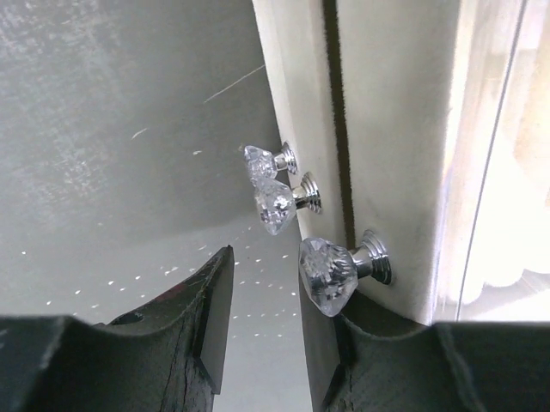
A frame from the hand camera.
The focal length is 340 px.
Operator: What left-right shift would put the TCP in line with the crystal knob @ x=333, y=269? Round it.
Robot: Right 2 cm.
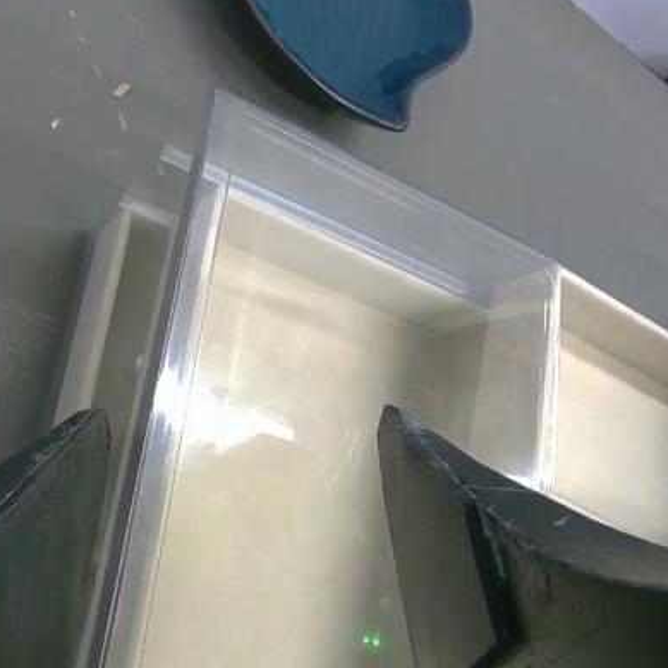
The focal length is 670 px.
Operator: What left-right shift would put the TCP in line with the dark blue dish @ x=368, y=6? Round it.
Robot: Right 7 cm.
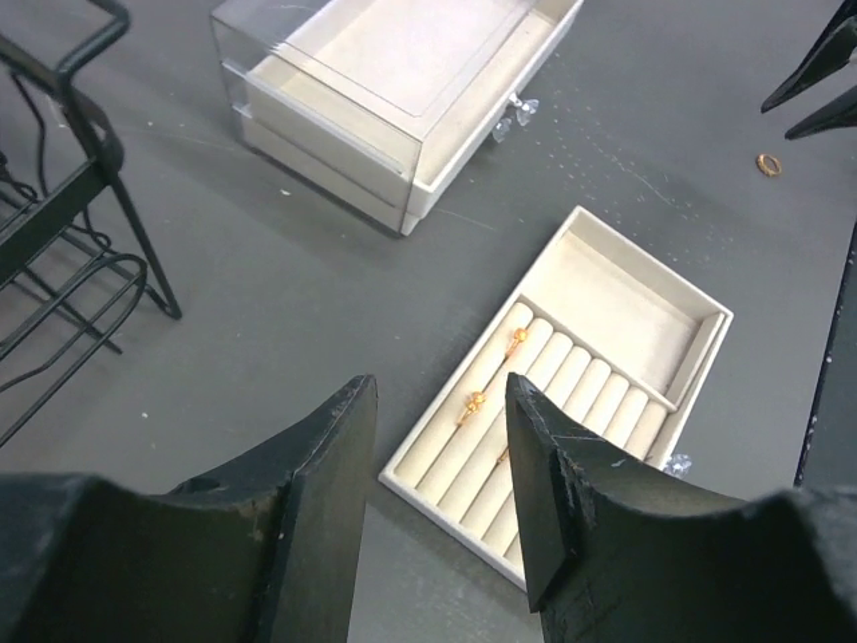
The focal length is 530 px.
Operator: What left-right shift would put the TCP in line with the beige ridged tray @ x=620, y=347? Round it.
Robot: Right 13 cm.
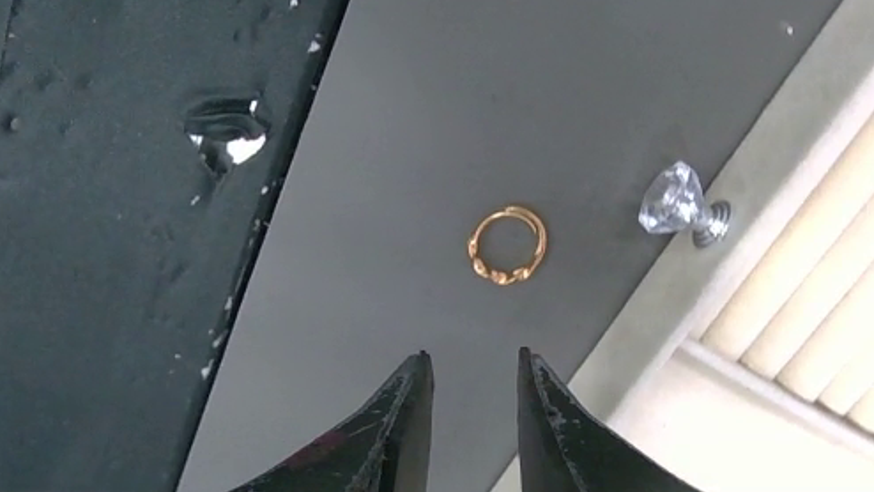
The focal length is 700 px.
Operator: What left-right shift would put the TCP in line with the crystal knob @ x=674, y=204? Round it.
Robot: Right 5 cm.
